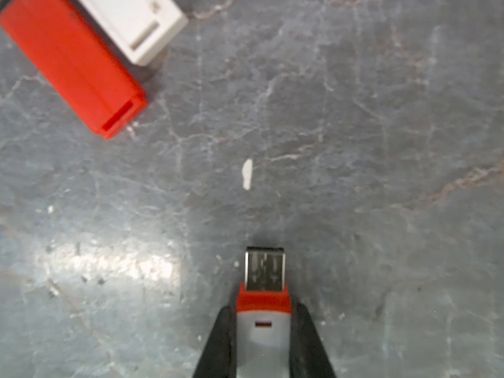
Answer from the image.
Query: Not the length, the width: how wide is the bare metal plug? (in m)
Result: 0.012 meters
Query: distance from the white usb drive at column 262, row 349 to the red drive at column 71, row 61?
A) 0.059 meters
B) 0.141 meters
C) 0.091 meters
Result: C) 0.091 meters
